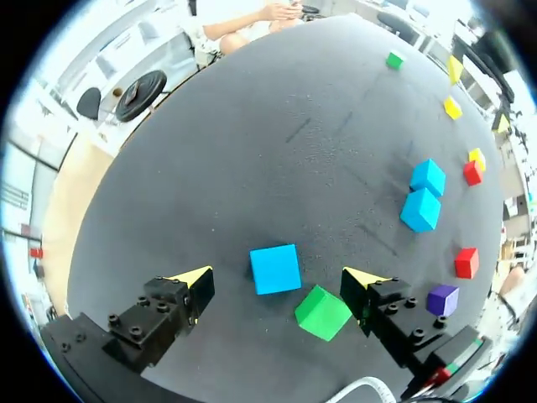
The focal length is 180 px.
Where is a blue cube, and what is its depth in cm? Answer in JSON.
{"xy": [274, 264], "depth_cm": 11.1}
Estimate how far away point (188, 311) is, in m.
0.067
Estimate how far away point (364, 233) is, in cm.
14.4
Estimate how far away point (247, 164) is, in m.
0.157
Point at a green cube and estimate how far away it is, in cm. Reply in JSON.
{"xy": [321, 314], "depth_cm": 10.3}
